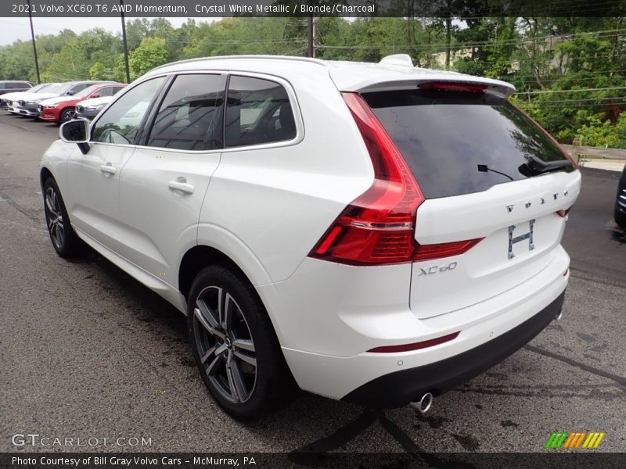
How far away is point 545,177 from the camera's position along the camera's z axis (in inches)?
94.5

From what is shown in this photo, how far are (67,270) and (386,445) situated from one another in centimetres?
346

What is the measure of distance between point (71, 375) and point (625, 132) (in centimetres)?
4137

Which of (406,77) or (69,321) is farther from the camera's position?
(69,321)

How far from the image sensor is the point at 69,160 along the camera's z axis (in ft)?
13.7

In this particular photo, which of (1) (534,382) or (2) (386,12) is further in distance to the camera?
(2) (386,12)

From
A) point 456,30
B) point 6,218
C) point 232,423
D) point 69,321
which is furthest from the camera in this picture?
point 456,30

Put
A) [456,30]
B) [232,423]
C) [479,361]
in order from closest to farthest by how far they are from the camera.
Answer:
[479,361]
[232,423]
[456,30]

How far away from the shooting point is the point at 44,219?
21.1ft

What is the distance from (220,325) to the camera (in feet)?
8.31

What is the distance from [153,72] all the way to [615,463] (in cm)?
349

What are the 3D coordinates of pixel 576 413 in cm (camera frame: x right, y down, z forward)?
(138, 94, 262)

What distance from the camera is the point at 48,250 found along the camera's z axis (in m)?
5.17

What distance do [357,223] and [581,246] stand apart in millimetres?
4502

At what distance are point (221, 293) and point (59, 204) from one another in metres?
2.93

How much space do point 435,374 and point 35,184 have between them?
28.5 feet

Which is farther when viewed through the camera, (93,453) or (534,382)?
(534,382)

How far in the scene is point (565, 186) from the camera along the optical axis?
8.26 ft

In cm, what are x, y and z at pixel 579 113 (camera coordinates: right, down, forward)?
(2352, -1067, 4419)

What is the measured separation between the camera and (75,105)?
66.2ft

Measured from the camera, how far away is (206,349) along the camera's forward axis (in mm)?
2746

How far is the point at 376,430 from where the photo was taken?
247cm

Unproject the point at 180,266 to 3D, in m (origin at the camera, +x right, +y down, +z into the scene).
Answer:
(-0.73, 0.17, 2.76)
